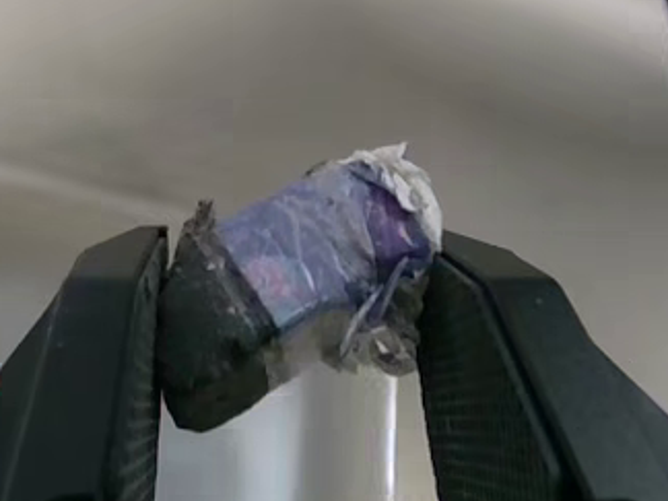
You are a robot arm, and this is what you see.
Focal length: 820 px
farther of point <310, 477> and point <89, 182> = point <89, 182>
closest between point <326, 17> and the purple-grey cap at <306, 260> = the purple-grey cap at <306, 260>
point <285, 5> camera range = 22 centimeters
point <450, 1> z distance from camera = 24 centimeters
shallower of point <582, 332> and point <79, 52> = point <582, 332>
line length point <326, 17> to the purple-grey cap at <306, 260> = 14 centimeters
